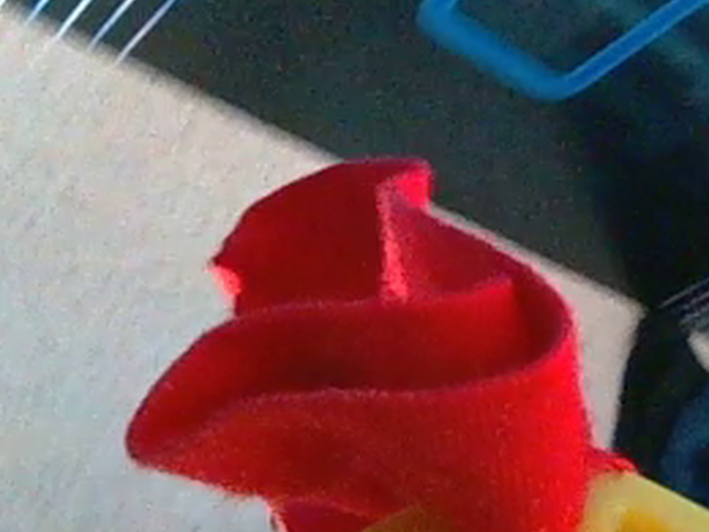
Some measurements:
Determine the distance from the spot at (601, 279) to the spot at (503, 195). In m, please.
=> I get 0.151 meters.
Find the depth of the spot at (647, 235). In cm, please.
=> Maybe 82.0 centimeters.
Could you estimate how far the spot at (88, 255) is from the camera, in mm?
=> Roughly 605 millimeters.
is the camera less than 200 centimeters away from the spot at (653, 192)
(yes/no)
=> Yes
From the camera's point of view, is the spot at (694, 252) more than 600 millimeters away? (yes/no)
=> Yes
